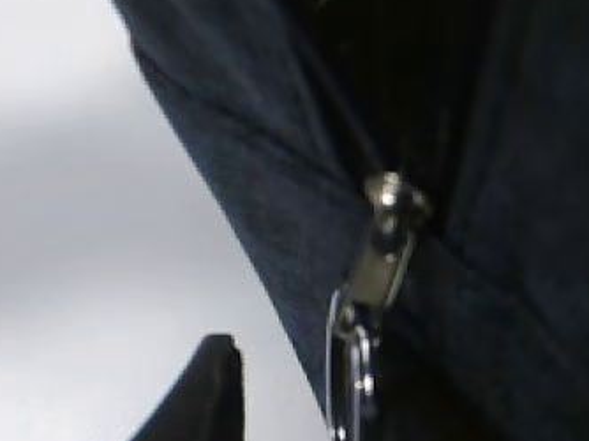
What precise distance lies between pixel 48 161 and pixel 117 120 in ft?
0.072

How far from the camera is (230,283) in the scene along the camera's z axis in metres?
0.205

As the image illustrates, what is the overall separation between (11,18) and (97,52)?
3.7 centimetres

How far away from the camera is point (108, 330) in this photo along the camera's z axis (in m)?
0.201

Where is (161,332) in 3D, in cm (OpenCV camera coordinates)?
(-3.1, 2.6, 19.9)

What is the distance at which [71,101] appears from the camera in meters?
0.251

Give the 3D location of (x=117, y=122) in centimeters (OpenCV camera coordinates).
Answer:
(-5.0, -2.8, 24.4)

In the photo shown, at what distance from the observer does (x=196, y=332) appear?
7.79 inches

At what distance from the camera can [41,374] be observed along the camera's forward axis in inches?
7.73

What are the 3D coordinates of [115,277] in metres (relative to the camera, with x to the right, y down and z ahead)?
(-0.043, 0.014, 0.210)

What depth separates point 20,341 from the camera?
0.664 ft

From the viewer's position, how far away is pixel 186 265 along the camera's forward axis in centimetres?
21.0

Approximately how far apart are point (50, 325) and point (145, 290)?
0.92 inches

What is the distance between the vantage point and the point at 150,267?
0.211 metres

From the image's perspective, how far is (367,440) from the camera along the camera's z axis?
0.103 metres

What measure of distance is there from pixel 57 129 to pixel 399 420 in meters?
0.176

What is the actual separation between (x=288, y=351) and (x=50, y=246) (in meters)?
0.070
